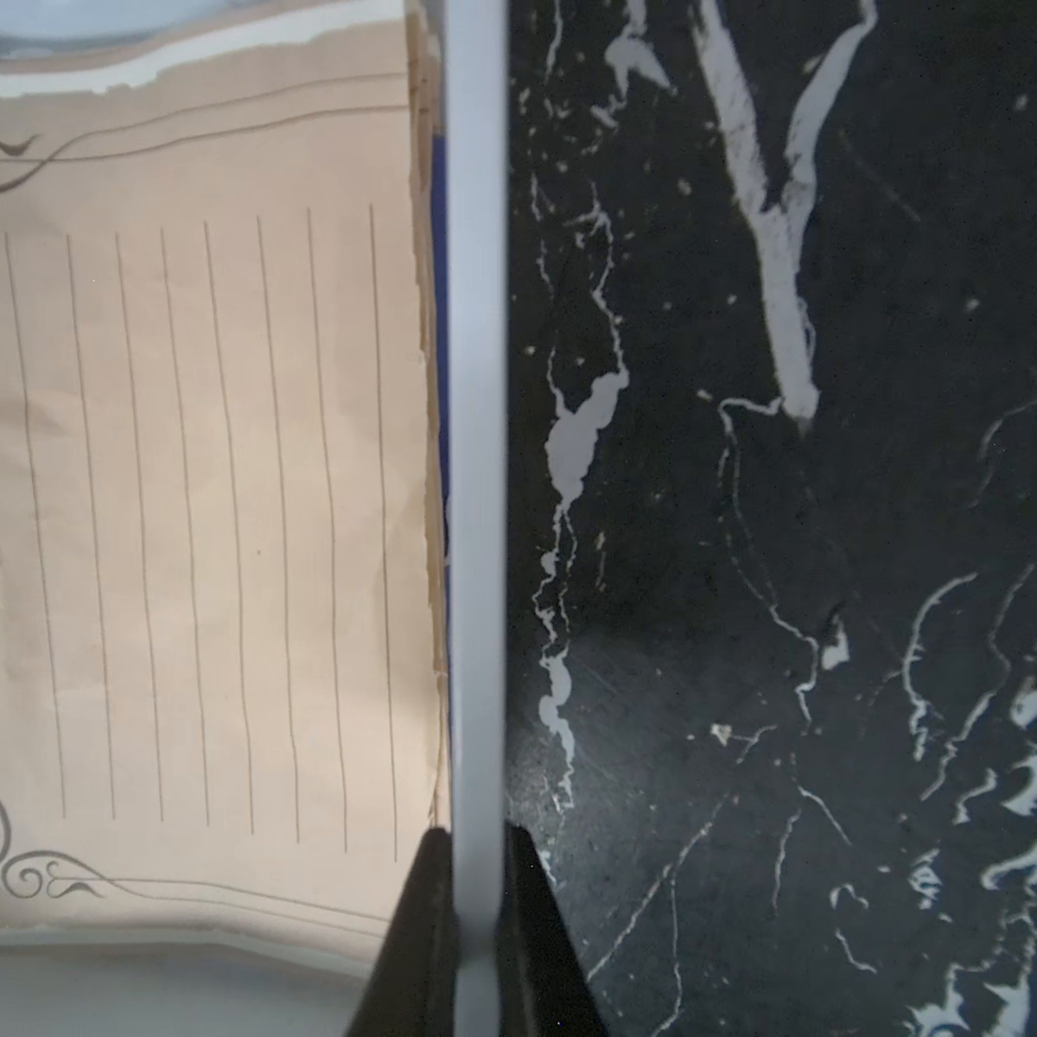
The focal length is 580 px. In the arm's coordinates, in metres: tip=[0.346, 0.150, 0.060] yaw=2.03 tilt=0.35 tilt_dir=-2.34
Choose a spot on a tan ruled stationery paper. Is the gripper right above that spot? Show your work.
Tan ruled stationery paper: at (134, 235)
Where the gripper would land: (508, 721)
Error right in the image ≈ -0.075 m
Error up in the image ≈ 0.101 m
Image right, in the arm's axes = (cos(yaw), sin(yaw)) = (cos(2.03), sin(2.03)) = (-0.443, 0.896)
Image up, in the arm's axes = (-sin(yaw), cos(yaw)) = (-0.896, -0.443)
Move = error right × image right + error up × image up = -0.075 × (-0.443, 0.896) + 0.101 × (-0.896, -0.443) = (-0.057, -0.112) m
Target = tip + move = (0.346, 0.150) + (-0.057, -0.112) = (0.289, 0.038) m
Length of the move = √((-0.057)² + (-0.112)²) = 0.126 m
Lined up (within 0.02 m)? 0.126 ≥ 0.02, so no
